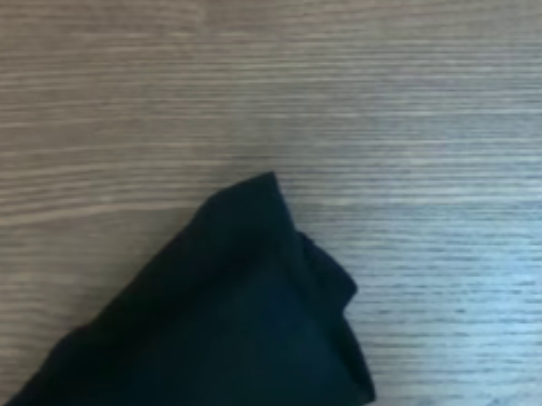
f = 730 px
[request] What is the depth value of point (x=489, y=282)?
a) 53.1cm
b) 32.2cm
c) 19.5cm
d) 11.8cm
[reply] b) 32.2cm
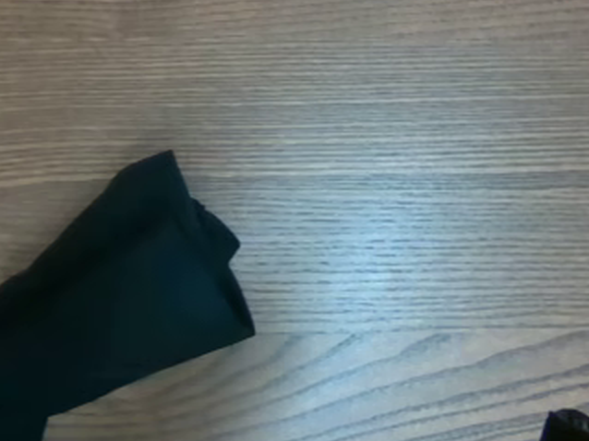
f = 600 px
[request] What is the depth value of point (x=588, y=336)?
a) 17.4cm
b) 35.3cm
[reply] b) 35.3cm
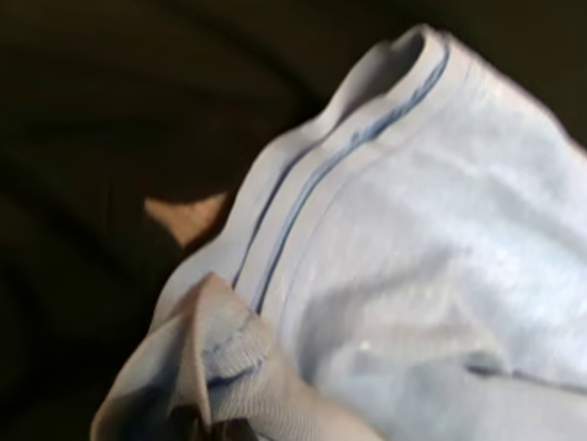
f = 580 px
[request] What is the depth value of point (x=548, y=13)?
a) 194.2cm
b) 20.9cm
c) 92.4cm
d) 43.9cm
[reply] b) 20.9cm
